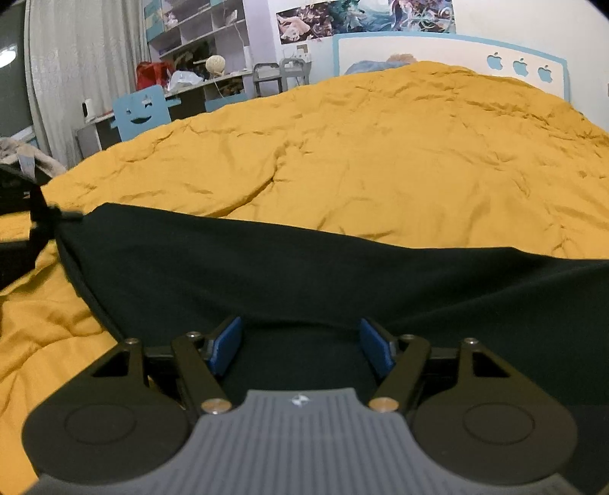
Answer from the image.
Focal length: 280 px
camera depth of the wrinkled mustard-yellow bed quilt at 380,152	38.9 cm
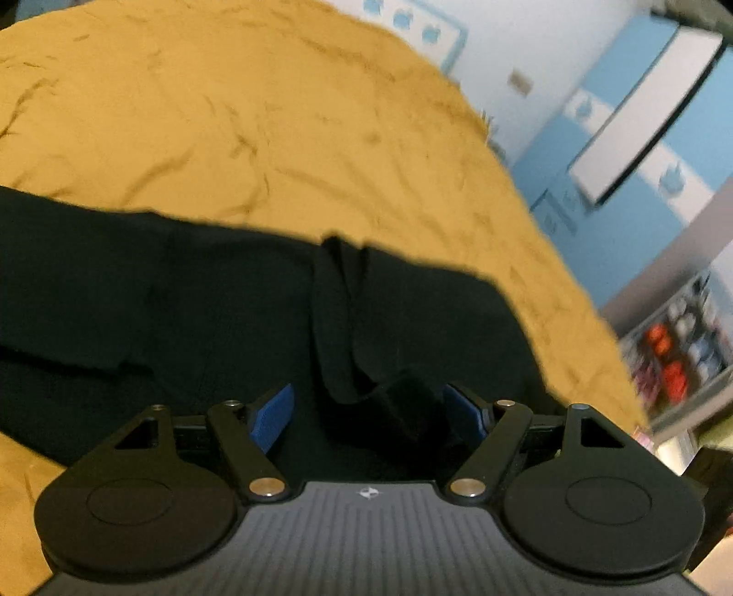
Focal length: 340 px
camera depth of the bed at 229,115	42.8 cm
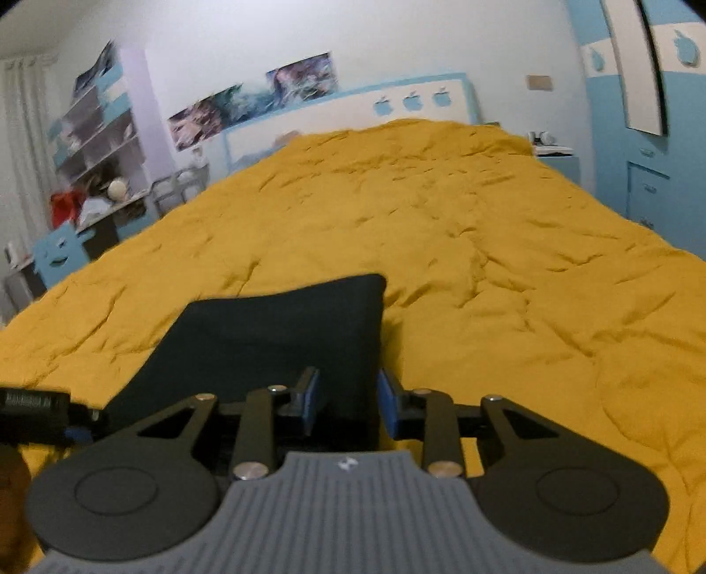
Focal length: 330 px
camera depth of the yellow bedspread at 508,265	36.2 cm
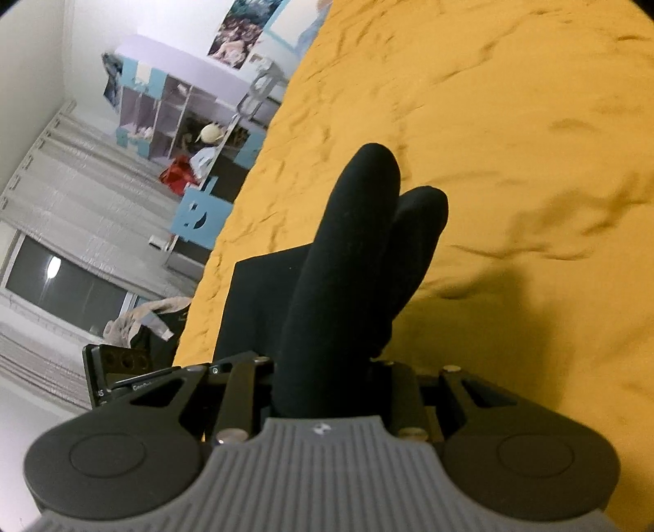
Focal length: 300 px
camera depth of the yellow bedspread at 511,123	25.4 cm
